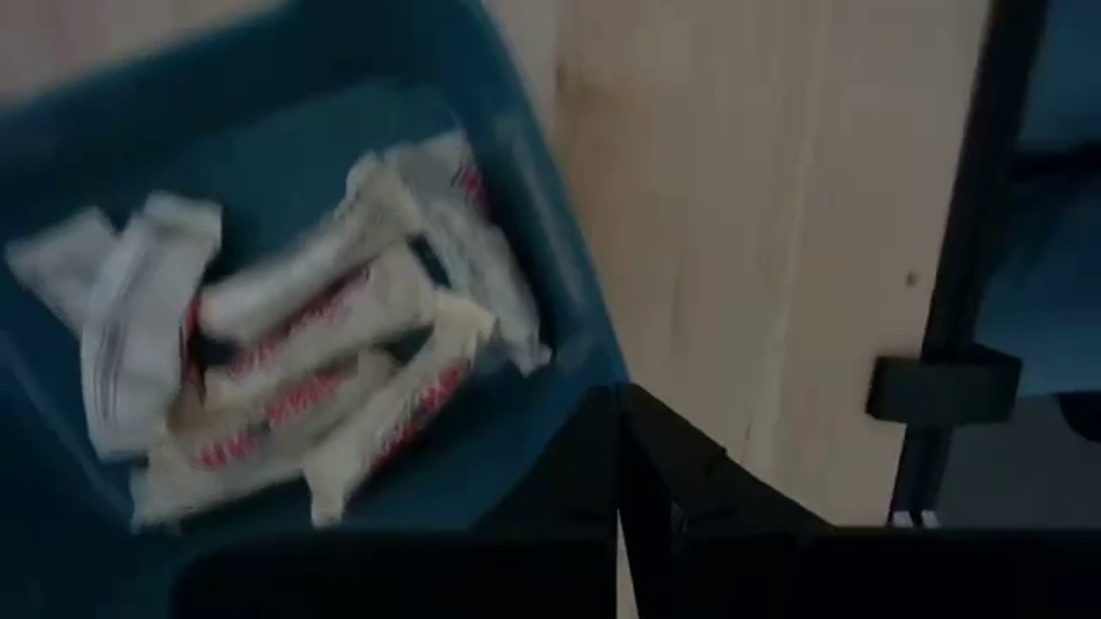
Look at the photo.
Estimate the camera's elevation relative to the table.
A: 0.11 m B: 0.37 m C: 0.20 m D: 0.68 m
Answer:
C
